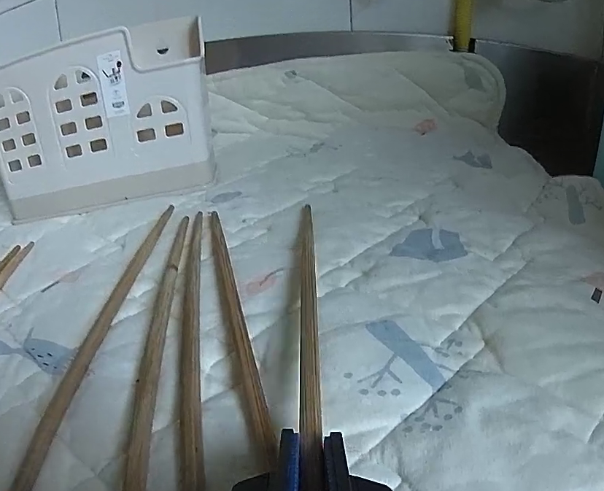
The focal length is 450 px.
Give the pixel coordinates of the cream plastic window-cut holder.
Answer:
(95,128)

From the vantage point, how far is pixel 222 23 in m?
0.456

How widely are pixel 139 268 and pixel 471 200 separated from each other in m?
0.225

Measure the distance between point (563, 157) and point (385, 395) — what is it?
0.423m

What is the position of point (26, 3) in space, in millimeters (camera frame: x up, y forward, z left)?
(315, 415, 326)

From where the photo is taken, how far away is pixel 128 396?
0.535ft

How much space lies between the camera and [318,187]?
34.4cm

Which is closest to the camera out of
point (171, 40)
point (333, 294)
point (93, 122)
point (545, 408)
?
point (545, 408)

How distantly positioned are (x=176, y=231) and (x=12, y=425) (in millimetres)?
163

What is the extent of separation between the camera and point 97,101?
1.017 ft

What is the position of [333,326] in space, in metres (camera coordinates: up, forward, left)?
(-0.035, 0.193, -0.014)

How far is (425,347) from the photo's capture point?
6.97 inches

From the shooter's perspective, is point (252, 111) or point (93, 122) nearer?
point (93, 122)

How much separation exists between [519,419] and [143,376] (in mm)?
147

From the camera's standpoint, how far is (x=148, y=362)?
0.576 feet

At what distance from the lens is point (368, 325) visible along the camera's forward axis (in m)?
0.191

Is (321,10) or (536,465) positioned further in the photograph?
(321,10)

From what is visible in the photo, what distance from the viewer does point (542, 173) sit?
366 millimetres
